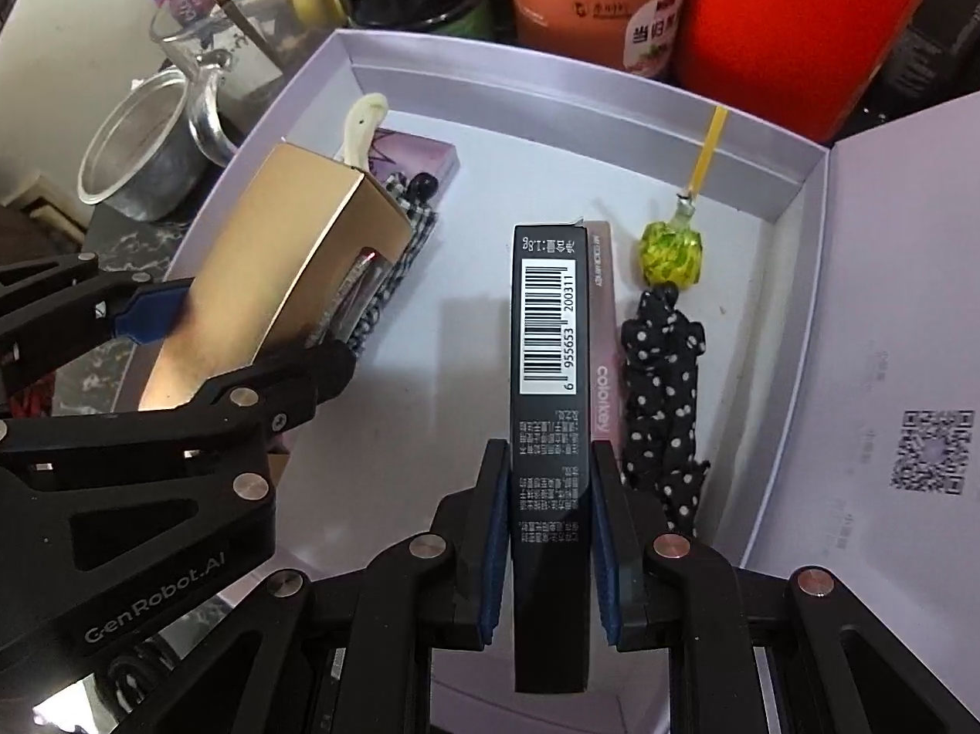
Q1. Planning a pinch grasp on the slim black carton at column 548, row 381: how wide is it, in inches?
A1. 0.6 in

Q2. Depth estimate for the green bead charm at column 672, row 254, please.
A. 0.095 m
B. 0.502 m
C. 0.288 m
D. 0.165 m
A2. D

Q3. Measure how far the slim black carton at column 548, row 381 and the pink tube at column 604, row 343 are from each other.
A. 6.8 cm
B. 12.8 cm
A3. A

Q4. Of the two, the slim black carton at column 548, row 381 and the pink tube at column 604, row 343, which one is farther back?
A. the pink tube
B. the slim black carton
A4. A

